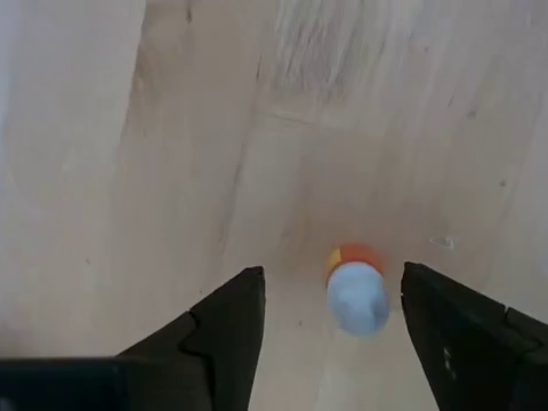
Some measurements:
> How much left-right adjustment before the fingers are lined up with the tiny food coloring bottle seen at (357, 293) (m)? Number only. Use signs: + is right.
+0.005
